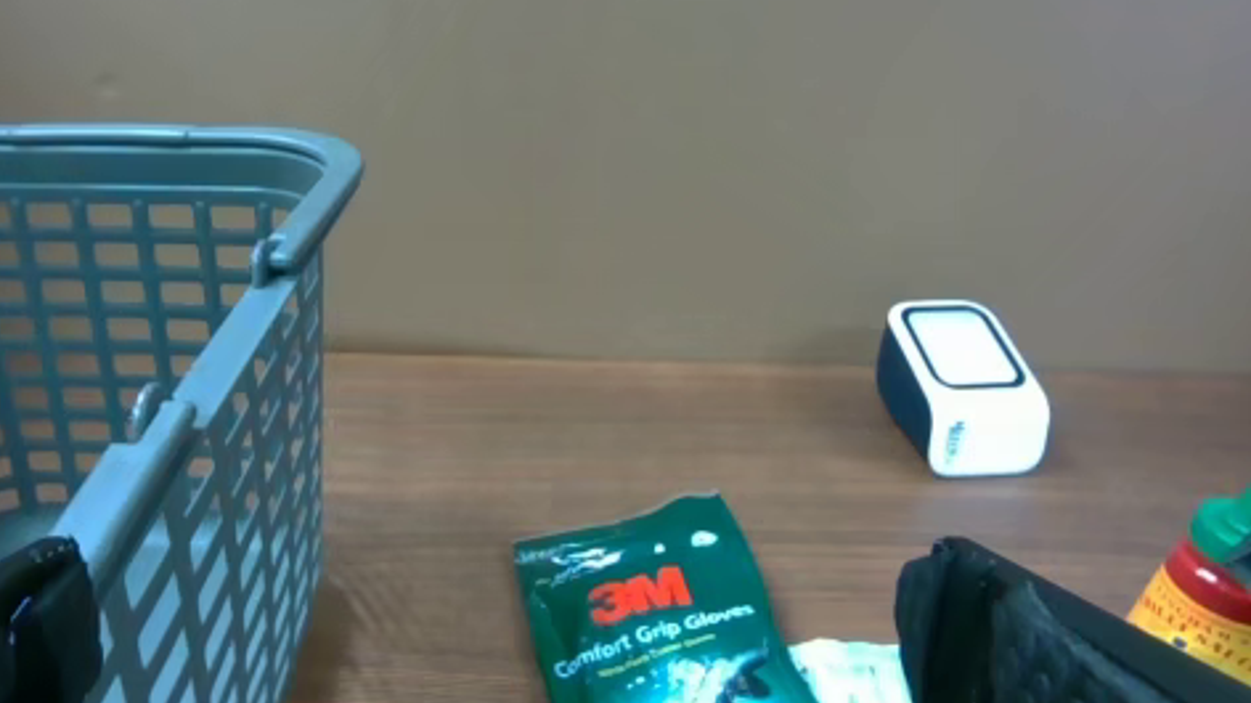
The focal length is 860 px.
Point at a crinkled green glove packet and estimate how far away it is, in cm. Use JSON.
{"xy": [663, 664], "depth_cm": 44.2}
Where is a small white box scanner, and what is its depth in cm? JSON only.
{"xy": [952, 378], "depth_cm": 63.1}
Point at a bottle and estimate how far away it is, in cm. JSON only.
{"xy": [1194, 611], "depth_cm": 34.5}
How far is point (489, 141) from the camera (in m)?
0.711
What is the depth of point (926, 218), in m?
0.712
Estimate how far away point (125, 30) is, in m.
0.694
